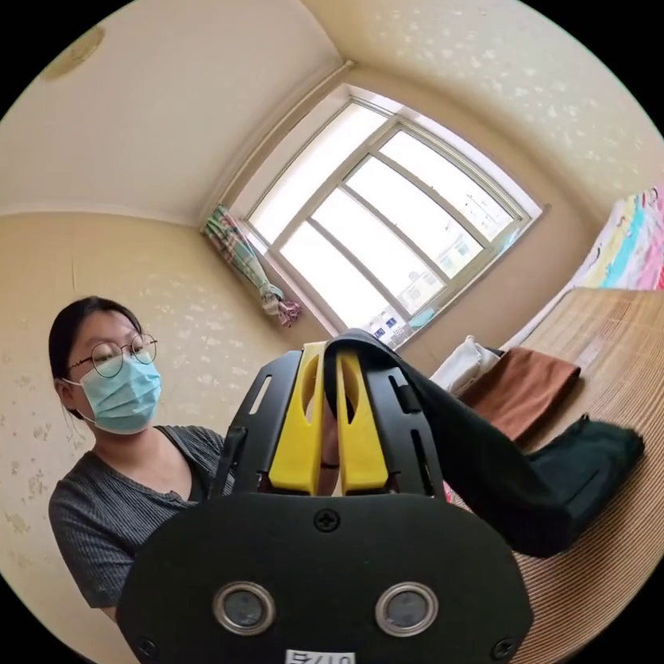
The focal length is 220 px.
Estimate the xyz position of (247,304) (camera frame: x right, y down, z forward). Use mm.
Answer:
(-881, -296, 2226)

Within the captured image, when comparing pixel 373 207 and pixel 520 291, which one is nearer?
pixel 520 291

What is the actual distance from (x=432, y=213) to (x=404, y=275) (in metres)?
0.690

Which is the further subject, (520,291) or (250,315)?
(250,315)

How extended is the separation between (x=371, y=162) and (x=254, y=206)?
1.573 metres

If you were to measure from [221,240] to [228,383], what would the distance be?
1.791 meters

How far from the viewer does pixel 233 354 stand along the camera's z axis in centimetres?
169.7

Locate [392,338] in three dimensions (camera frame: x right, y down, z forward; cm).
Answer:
(57.3, 5.8, 205.4)

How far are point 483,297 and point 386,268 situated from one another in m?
0.938

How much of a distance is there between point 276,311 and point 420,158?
7.315 ft

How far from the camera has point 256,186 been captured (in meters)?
2.411

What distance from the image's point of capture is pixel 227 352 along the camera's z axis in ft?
5.474

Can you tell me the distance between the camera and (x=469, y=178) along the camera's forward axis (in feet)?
5.598

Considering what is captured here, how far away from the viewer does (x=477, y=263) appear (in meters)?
1.725

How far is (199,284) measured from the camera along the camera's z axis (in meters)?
1.938

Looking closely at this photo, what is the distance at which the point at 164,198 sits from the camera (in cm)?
199.7

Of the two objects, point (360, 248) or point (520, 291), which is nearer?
point (520, 291)

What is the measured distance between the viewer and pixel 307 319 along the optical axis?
89.32 inches

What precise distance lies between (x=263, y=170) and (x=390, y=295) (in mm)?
2160

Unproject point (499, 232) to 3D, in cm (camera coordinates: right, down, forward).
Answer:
(159.2, -98.2, 167.7)

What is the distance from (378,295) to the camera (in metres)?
2.155
